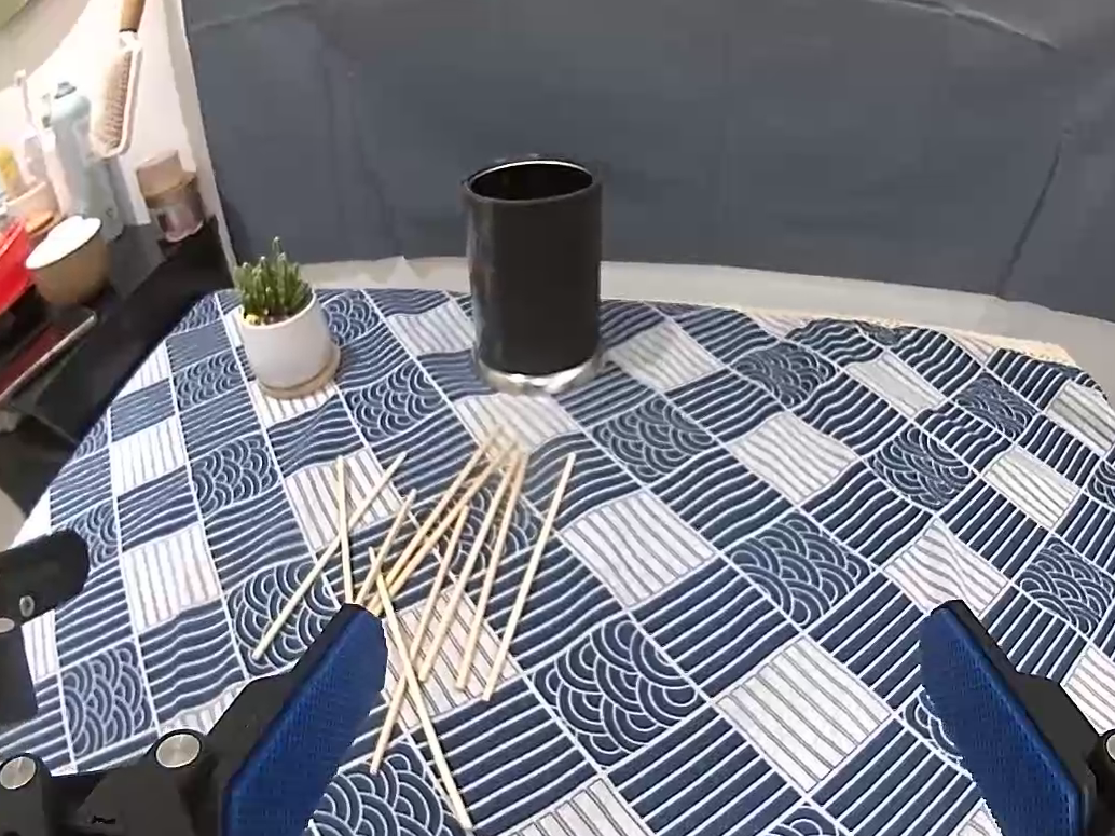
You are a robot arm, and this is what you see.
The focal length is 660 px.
Which direction, right or left, would a camera pan that heads toward the small potted succulent located at (283, 332)?
left
Suppose the small potted succulent located at (283, 332) moved straight down the image without any sideways drift. Would it end up in the left half of the frame?
yes
